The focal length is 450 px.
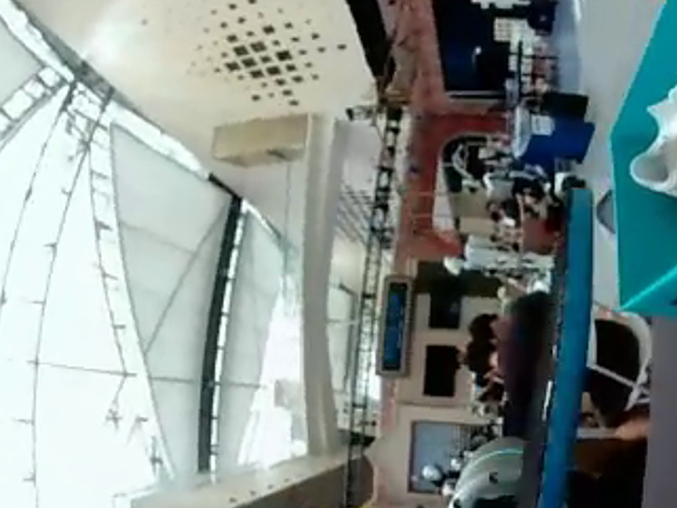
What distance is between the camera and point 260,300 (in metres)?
8.36

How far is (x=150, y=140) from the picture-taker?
26.098 ft

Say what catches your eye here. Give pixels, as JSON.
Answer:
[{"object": "insole", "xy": [553, 426]}]

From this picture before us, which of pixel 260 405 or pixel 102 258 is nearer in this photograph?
pixel 102 258

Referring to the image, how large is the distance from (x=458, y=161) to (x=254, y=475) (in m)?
6.21

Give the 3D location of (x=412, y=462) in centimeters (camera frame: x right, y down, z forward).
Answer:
(116.5, 354.3, 689.6)

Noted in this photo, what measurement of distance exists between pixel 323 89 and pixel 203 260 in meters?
3.78

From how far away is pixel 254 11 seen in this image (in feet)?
20.87

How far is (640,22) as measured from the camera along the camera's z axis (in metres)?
0.78

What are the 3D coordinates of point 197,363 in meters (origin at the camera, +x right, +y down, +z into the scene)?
(-2.667, 1.842, 7.737)

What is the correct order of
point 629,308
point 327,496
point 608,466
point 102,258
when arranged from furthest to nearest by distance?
point 327,496
point 102,258
point 608,466
point 629,308

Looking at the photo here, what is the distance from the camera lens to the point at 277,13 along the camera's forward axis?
6.41 meters

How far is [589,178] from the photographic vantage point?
4.01m

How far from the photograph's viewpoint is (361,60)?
23.118 ft

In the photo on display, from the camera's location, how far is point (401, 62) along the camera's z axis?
7.07 m

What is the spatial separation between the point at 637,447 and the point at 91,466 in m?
6.89

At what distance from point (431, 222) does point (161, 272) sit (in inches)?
187.59

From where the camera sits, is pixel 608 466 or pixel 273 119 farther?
pixel 273 119
